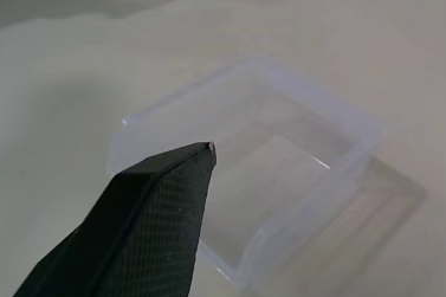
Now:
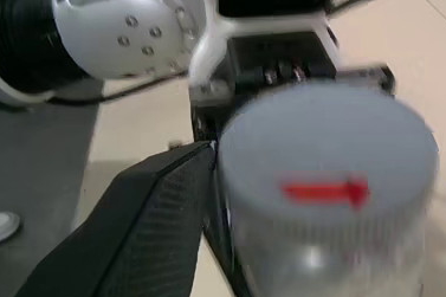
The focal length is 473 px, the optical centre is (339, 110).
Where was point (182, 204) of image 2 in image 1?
on the gripper
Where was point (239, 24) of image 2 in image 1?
out of view
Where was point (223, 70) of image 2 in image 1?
out of view
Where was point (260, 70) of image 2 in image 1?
out of view
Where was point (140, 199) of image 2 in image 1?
on the gripper
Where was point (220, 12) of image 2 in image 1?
out of view
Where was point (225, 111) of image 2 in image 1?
out of view
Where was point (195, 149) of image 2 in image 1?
on the gripper
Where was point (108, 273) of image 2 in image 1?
on the gripper
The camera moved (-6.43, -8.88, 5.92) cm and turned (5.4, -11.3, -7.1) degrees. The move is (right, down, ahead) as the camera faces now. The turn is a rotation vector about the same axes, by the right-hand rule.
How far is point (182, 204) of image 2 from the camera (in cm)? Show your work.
Same point in image 1: it moves with the camera, so can't triangulate
Depth by eye ≈ 8.4 cm
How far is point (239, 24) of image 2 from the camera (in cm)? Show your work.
Same point in image 1: out of view, so can't triangulate
Depth by eye ≈ 16.9 cm
